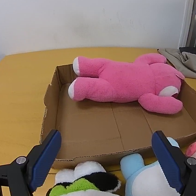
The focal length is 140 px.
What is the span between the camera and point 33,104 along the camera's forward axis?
1.497 ft

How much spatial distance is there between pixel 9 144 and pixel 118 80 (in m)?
0.363

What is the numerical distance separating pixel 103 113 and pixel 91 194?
10.49 inches

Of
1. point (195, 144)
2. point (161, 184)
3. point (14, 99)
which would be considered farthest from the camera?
point (14, 99)

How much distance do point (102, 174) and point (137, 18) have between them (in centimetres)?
89.0

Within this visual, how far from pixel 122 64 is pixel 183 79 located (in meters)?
0.222

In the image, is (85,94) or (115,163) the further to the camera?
(85,94)

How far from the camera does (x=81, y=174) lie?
0.210m

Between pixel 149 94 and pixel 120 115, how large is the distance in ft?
0.353

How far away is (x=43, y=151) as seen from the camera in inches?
3.39

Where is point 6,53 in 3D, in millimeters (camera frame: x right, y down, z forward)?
(-664, -308, 826)

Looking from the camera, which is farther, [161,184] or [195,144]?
[195,144]

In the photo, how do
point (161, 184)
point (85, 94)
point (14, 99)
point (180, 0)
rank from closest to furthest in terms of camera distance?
point (161, 184) < point (85, 94) < point (14, 99) < point (180, 0)

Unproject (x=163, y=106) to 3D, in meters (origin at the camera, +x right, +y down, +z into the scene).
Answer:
(0.188, 0.025, 0.378)

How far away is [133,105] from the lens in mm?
441

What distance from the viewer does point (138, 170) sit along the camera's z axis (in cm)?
21.2

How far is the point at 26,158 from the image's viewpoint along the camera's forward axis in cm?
7.7

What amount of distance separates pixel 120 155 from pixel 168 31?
0.954 meters

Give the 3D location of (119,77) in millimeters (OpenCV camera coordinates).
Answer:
(62, -59, 407)

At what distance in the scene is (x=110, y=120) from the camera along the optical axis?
1.280ft

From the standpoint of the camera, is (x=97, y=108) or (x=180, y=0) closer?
(x=97, y=108)

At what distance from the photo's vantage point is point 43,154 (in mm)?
84

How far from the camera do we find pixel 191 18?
29.77 inches
